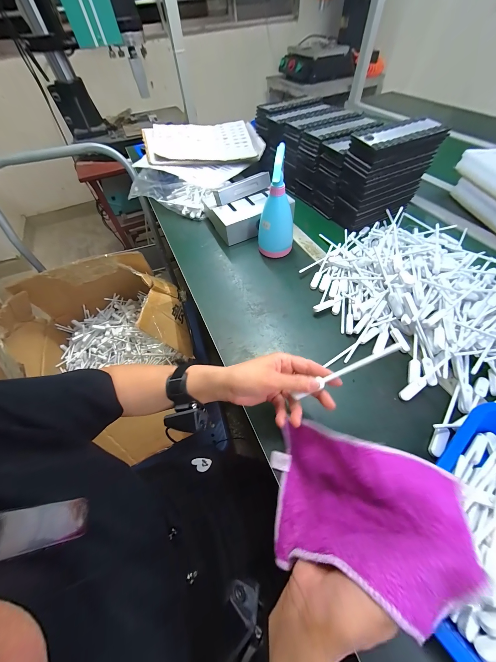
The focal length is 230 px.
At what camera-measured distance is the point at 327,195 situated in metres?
0.607

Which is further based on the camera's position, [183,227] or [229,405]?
[229,405]

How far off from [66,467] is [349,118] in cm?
92.6

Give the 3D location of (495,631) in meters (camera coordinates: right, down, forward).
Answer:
(0.229, 0.278, 0.210)

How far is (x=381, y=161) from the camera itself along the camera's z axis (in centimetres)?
47.5

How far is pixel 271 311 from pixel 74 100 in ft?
4.431

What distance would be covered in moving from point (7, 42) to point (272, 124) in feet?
5.425

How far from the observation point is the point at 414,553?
178 millimetres

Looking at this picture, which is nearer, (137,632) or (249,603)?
(137,632)

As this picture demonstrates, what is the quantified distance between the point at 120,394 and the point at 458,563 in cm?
40.3

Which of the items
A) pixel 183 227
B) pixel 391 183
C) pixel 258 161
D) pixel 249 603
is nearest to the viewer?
pixel 249 603

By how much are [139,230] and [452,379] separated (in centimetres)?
189.2

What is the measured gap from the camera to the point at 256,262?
0.552 m

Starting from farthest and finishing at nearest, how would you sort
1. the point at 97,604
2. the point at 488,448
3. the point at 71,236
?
the point at 71,236 → the point at 488,448 → the point at 97,604

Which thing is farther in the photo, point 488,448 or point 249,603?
point 488,448

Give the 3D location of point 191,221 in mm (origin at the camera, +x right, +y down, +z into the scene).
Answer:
(-167, -322, 664)

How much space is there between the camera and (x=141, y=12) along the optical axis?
1.342m

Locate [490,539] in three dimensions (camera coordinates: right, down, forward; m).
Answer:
(0.259, 0.222, 0.241)

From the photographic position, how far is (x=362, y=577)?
6.85 inches

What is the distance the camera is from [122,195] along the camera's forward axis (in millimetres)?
1215

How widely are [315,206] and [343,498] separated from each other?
691 millimetres

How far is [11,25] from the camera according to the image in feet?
3.577

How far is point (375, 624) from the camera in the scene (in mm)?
162
